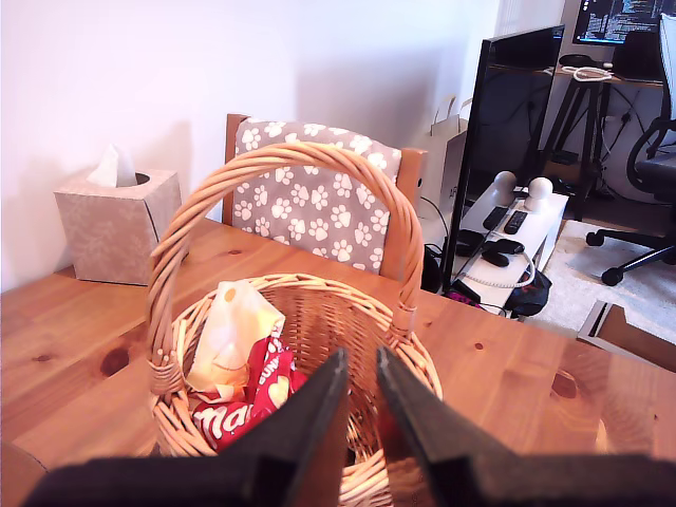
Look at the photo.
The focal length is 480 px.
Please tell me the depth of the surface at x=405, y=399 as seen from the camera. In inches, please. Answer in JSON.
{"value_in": 3.9}

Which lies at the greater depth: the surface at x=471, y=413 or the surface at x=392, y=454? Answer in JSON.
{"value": "surface at x=471, y=413"}

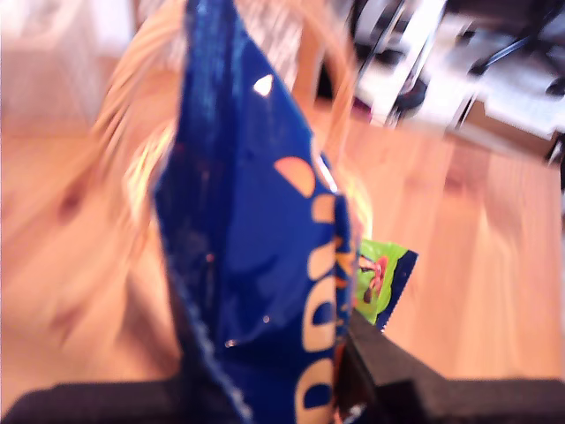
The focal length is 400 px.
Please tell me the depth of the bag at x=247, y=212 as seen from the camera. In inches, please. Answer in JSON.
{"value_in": 2.8}

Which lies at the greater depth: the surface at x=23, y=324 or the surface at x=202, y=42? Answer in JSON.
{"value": "surface at x=23, y=324"}

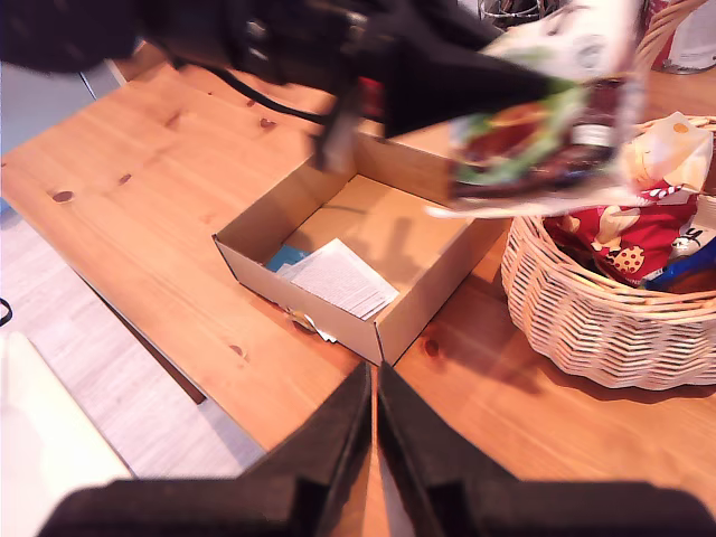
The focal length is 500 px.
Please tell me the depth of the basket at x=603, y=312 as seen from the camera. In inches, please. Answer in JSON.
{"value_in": 12.2}

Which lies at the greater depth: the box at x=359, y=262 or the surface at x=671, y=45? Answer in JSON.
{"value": "surface at x=671, y=45"}

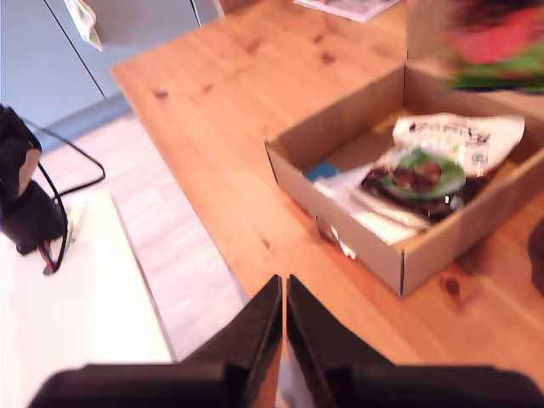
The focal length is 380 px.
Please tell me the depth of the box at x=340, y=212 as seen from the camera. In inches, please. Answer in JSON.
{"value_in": 13.0}

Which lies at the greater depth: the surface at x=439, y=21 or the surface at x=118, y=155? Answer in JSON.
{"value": "surface at x=118, y=155"}

